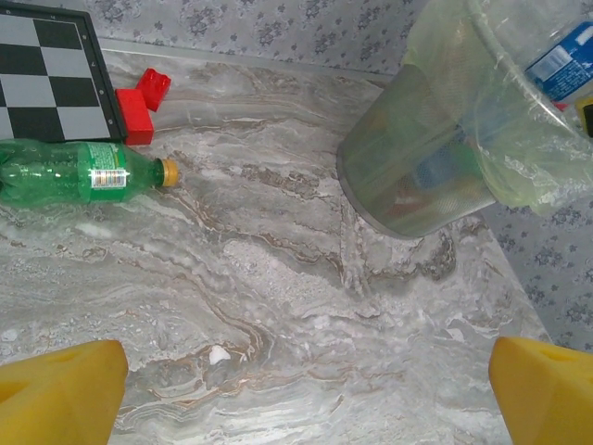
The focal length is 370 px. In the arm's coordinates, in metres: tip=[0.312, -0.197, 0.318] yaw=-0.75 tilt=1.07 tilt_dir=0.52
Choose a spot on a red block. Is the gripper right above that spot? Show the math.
Red block: pixel (147, 95)
Spot straight below the gripper: (148, 418)
Error right in the picture ≈ -0.080 m
Error up in the picture ≈ 0.352 m
Picture right, in the arm's axes = (cos(yaw), sin(yaw)) = (cos(-0.75), sin(-0.75)) = (0.732, -0.682)
Picture up, in the arm's axes = (-sin(yaw), cos(yaw)) = (0.682, 0.732)
Move = error right * picture right + error up * picture up = -0.080 * (0.732, -0.682) + 0.352 * (0.682, 0.732) = (0.182, 0.312) m
Goal = tip + move = (0.312, -0.197) + (0.182, 0.312) = (0.494, 0.115) m
Distance to move = sqrt(0.182^2 + 0.312^2) = 0.361 m
Lined up (within 0.02 m)? 0.361 >= 0.02, so no
